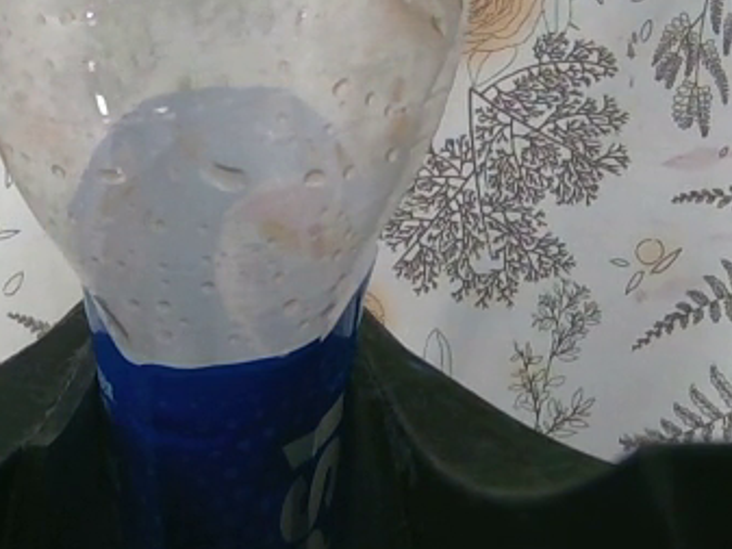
**Question:** Distance of point <548, 294> from the lens? Use centimetres. Tell me briefly.
**Answer:** 25.7 cm.

**Question:** Point <444, 313> to point <103, 55>, how far? Use centimetres. Tell me briefly.
**Answer:** Around 19.8 cm, point to point.

**Question:** Give me the depth of point <157, 465>. Use centimetres. Tell me briefly.
**Answer:** It's about 9.0 cm away.

**Question:** Okay, point <103, 55> versus point <20, 378>: which one's closer to the camera? Tell me briefly.
**Answer:** Point <103, 55>, I think.

